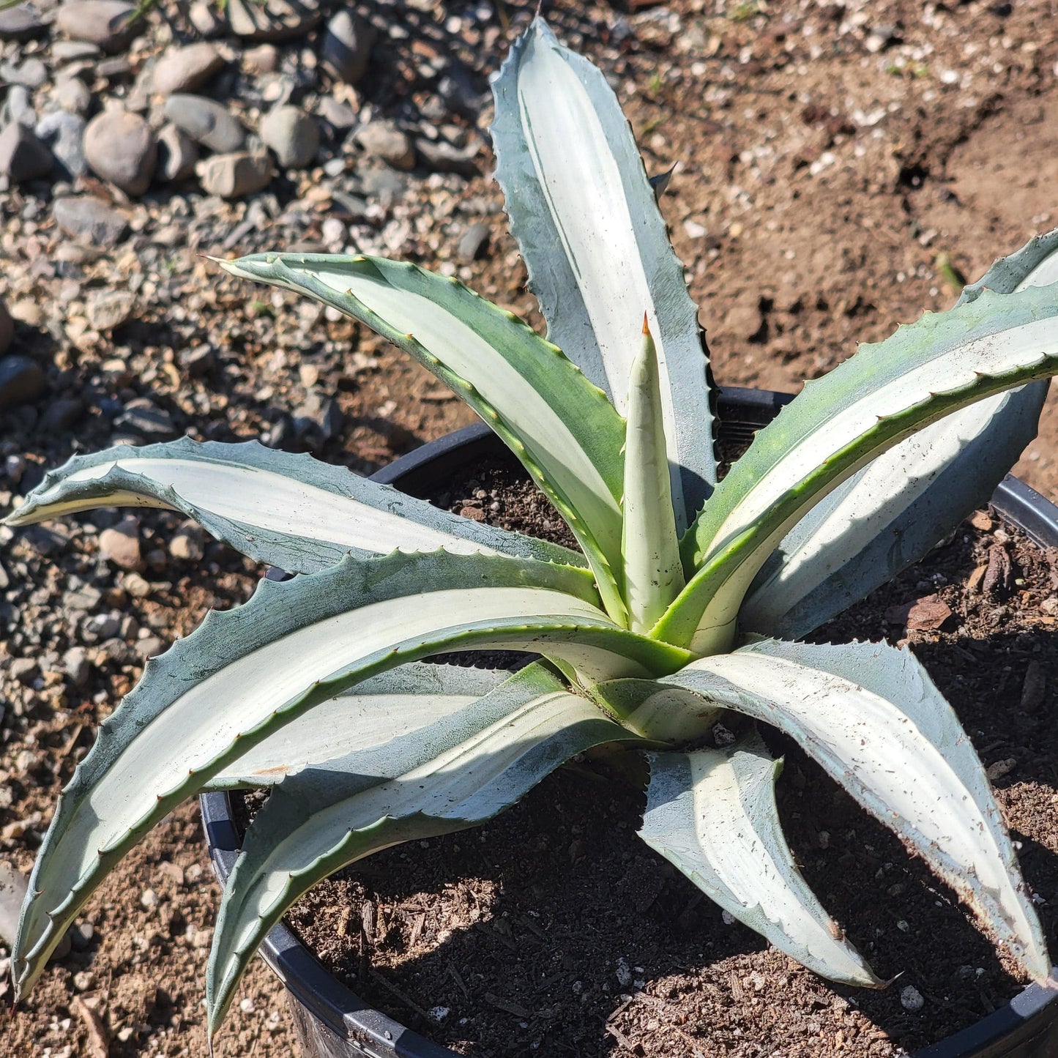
(1) Say the depth of the variegated agave leaf at (x=288, y=684).
A) 130 mm B) 250 mm C) 480 mm D) 68 mm
Solution: C
(2) Say the depth of the central upright leaf at (x=598, y=242).
A) 289 mm B) 603 mm C) 201 mm D) 418 mm
Solution: B
(3) Say the depth of the spot at (x=56, y=293).
A) 896 mm B) 607 mm C) 278 mm D) 411 mm
Solution: A
(4) Say the depth of the spot at (x=990, y=600).
A) 945 mm B) 641 mm
Solution: B
(5) Say the depth of the spot at (x=925, y=799).
A) 460 mm B) 124 mm C) 239 mm
Solution: A
(6) Say the depth of the spot at (x=608, y=467).
A) 1020 mm B) 567 mm
Solution: B
(7) Estimate, in the real 3D scene, the distance from the central upright leaf at (x=598, y=242) to the variegated agave leaf at (x=288, y=684).
A) 95 mm B) 20 mm C) 208 mm D) 43 mm
Solution: C
(8) Calculate the distance from the spot at (x=56, y=293) to the spot at (x=608, y=467).
A) 437 mm B) 717 mm
Solution: A
